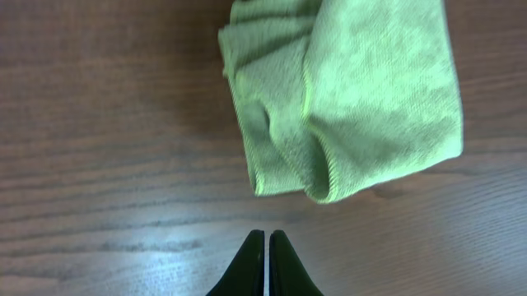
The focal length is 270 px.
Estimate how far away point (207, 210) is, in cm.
19.5
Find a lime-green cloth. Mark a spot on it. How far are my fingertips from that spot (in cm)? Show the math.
Where the fingertips would meet: at (262, 243), depth: about 9.5 cm
Lime-green cloth: at (341, 70), depth: about 17.4 cm
Ahead = object depth - fingertip depth = 17.4 - 9.5 = 7.9 cm
Right of the fingertips: about 5.0 cm
Down from the fingertips: about -8.5 cm
Distance = sqrt(ahead^2 + right^2 + down^2) = sqrt(7.9^2 + 5.0^2 + (-8.5)^2) = 12.6 cm
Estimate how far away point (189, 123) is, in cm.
18.7
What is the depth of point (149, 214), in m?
0.19
